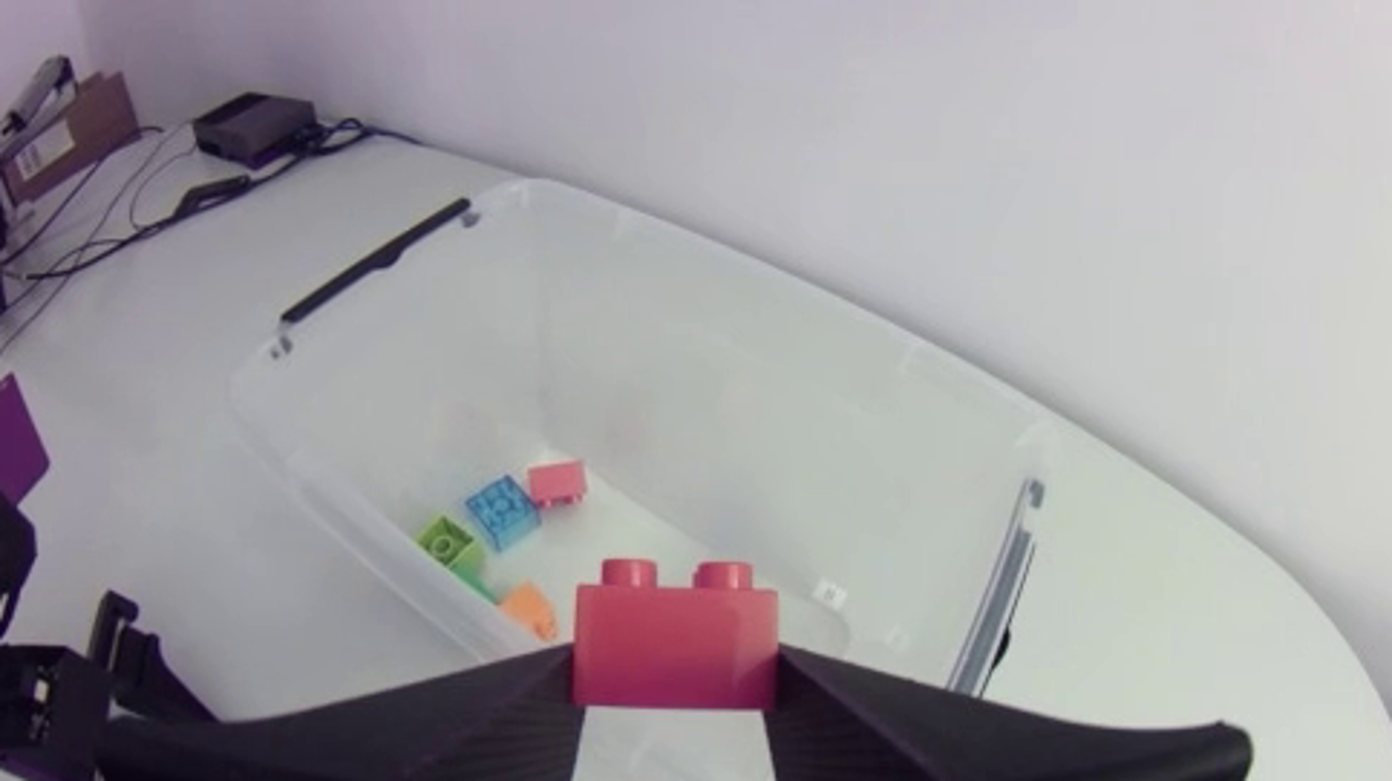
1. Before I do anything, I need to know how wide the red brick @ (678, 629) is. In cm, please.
1.8 centimeters.
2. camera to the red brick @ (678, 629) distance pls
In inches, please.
3.7 inches.
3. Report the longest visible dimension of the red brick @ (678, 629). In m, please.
0.030 meters.
